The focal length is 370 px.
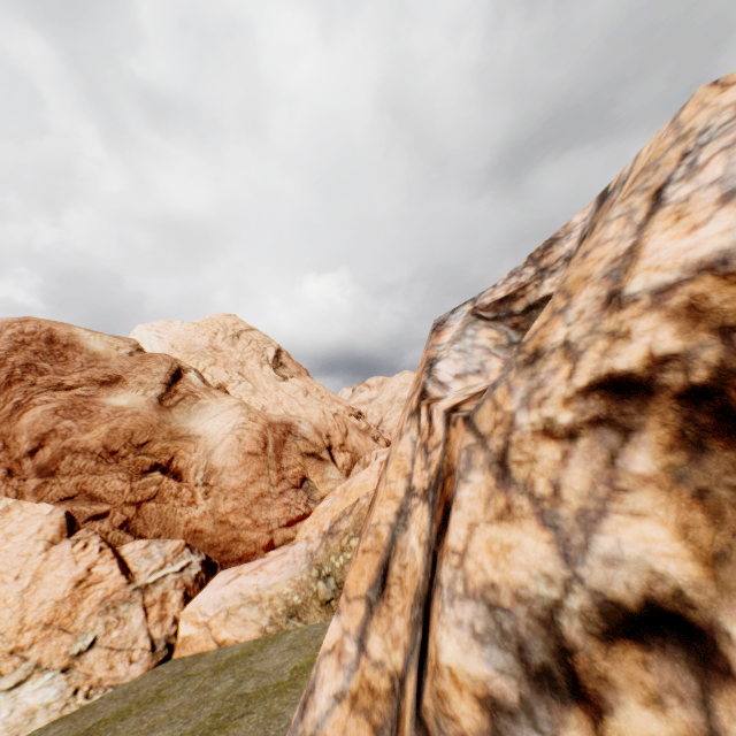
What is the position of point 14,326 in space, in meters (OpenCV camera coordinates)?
(-15.27, -1.81, 15.89)

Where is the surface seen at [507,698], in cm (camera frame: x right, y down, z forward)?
(87, 206, 229)

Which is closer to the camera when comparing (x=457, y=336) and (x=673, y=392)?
(x=673, y=392)

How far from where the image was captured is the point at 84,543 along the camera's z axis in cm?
1277

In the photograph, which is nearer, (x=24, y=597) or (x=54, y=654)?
(x=54, y=654)

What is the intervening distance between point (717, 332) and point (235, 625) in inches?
551

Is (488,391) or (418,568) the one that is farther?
(418,568)

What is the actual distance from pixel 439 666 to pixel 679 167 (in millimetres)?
4261

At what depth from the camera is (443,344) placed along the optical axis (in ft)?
20.3

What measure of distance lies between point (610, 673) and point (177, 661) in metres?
13.4

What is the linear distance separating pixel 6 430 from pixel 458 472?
18.0 m

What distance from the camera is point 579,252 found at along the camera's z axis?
202 inches

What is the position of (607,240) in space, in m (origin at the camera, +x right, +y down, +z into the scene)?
(2.10, -1.11, 3.22)

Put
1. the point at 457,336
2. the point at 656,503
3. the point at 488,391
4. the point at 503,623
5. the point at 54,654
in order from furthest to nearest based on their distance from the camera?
1. the point at 54,654
2. the point at 457,336
3. the point at 488,391
4. the point at 503,623
5. the point at 656,503

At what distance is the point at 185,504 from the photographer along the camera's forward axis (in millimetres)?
15055

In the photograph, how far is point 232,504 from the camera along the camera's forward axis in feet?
51.5

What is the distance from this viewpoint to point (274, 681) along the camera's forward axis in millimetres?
8070

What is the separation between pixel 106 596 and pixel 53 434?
673cm

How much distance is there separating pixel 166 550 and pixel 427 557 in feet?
46.8

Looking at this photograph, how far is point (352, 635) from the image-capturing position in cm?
415

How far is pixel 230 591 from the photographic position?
12547 mm

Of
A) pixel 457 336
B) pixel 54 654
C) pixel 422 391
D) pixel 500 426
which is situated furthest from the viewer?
pixel 54 654

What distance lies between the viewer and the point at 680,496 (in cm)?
204
